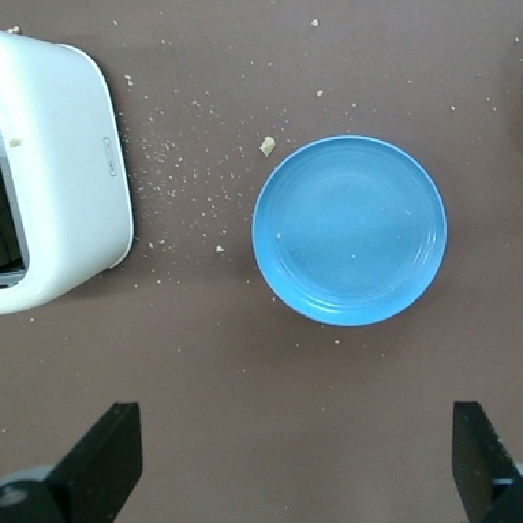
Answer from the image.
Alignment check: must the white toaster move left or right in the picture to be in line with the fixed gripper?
Right.
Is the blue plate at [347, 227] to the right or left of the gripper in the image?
Right.
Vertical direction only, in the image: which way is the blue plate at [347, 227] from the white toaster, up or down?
Down.
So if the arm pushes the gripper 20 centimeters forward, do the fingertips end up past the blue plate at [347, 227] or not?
No.
